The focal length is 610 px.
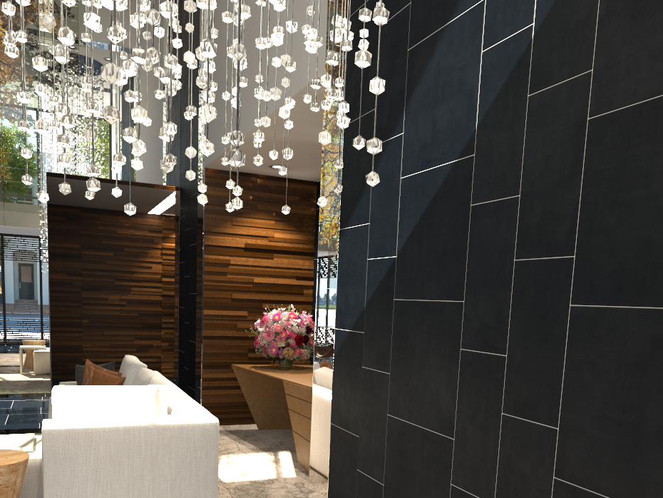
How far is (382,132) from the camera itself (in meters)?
3.21

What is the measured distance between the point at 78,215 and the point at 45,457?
7566 millimetres

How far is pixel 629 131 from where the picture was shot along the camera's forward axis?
184cm

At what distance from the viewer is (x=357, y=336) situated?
3.27 m

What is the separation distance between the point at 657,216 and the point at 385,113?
66.9 inches

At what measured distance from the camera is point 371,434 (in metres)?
3.04

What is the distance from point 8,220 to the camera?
23.8 ft

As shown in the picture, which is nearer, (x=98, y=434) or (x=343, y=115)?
(x=343, y=115)

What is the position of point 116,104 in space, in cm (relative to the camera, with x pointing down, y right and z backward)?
(-52, -80, -247)

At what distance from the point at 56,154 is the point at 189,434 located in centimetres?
500

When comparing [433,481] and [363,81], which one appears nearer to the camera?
[433,481]

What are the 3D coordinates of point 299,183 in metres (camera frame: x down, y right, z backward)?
(-0.71, -0.37, -7.26)

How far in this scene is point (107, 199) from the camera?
9407 mm

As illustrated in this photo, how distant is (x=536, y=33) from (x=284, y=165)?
446 cm

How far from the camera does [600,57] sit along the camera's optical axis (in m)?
1.98

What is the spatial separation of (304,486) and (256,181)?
143 inches

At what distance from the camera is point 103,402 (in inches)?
146

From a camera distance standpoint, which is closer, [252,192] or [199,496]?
[199,496]

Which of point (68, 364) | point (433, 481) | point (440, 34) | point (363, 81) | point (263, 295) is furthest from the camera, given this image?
point (68, 364)

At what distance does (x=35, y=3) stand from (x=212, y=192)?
2419 millimetres

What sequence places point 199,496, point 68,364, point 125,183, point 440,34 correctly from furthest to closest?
point 68,364, point 125,183, point 199,496, point 440,34

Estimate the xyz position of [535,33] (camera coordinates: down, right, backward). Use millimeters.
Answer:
(-696, 681, -2260)

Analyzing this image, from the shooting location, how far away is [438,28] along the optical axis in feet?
9.27
